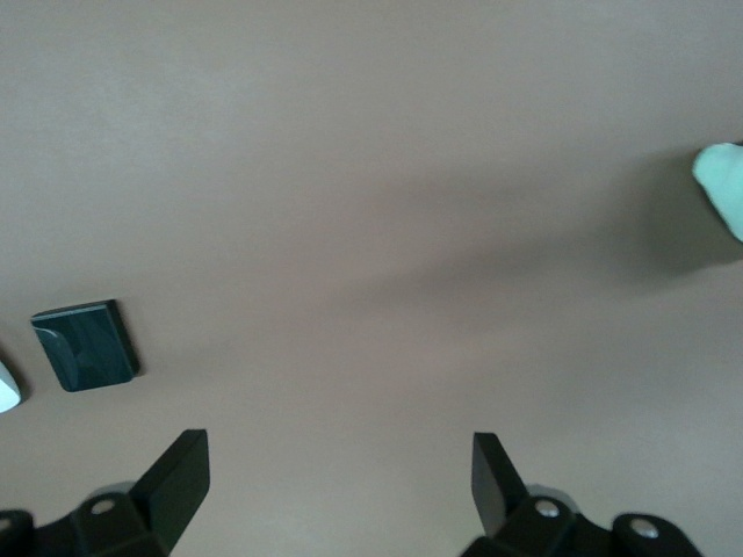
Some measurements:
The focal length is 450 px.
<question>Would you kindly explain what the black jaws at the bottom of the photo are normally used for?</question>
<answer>They are normally used for gripping and picking up objects.</answer>
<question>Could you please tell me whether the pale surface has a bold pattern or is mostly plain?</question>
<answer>The surface is mostly plain, with only soft shadows across it.</answer>
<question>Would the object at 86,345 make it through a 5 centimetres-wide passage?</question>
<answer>No.</answer>
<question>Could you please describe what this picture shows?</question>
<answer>A black two-jawed gripper is seen over a plain greyish-beige surface with a dark, glossy, boxy object on the left, part of a white object at the left edge and part of a mint-green object at the right edge.</answer>
